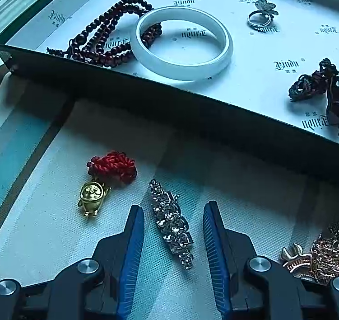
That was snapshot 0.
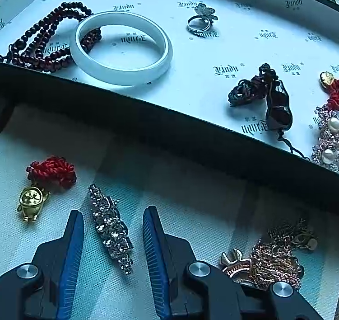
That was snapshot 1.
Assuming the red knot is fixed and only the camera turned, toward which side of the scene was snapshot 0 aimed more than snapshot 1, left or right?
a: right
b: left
b: left
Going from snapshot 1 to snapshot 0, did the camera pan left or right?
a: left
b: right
a: left
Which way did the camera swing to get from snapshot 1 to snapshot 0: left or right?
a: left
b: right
a: left
